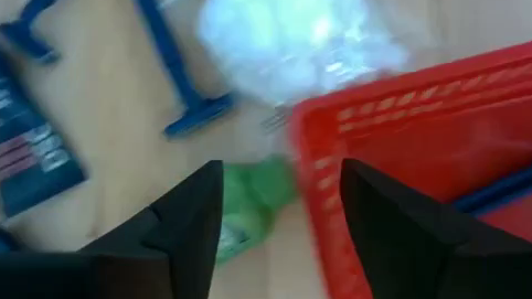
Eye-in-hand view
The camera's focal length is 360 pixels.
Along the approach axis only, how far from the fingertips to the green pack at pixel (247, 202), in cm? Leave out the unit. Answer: 3.8
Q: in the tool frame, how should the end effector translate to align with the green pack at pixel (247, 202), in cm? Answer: left: 1.4, down: 3.3
